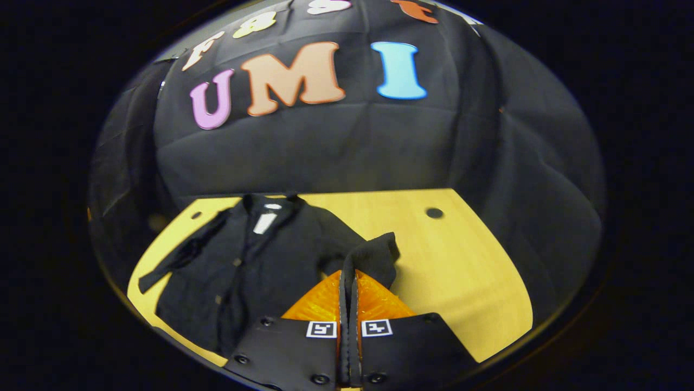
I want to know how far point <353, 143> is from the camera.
I'd say 58.0 centimeters.

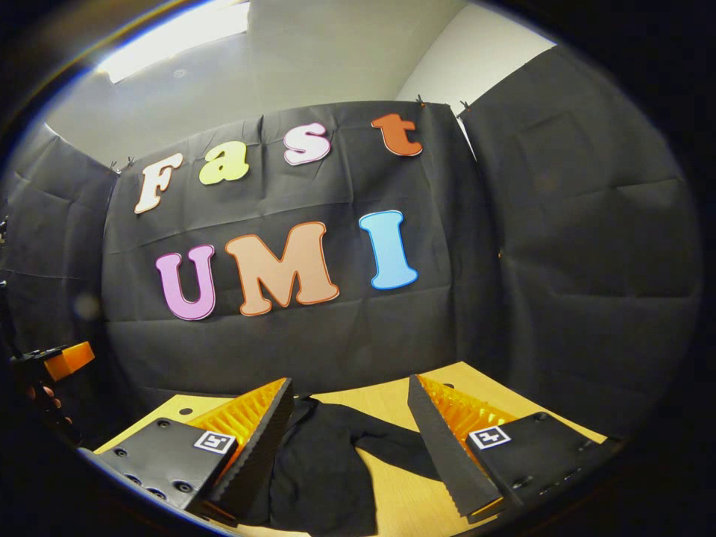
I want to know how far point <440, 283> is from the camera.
I'd say 85.5 centimeters.

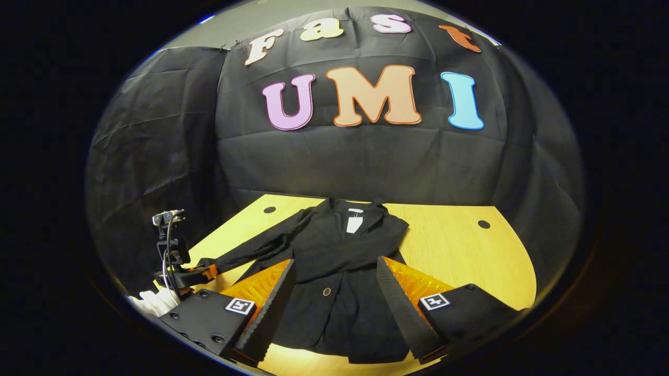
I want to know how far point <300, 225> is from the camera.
I'd say 52.4 centimeters.

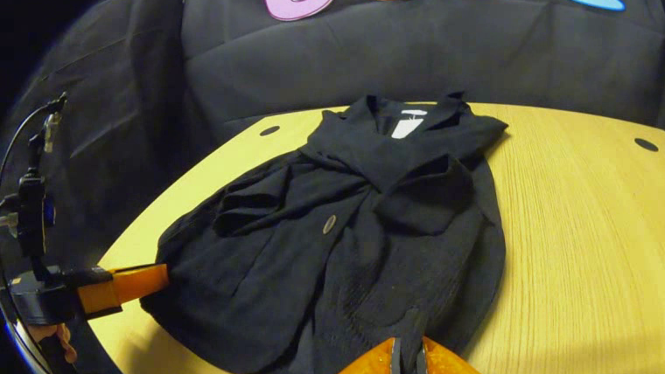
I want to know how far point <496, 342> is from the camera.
I'd say 15.1 centimeters.

